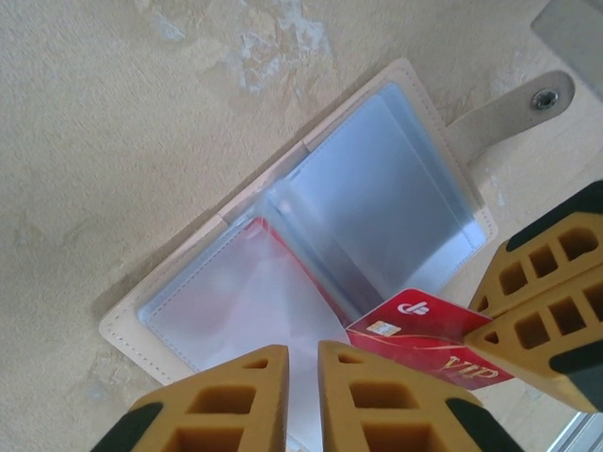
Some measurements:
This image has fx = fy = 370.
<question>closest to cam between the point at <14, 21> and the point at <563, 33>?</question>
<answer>point at <14, 21></answer>
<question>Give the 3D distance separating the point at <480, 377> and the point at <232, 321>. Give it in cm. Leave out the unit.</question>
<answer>10.9</answer>
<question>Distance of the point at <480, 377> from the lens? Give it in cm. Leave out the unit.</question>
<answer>15.7</answer>
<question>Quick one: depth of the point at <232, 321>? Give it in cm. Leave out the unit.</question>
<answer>14.9</answer>
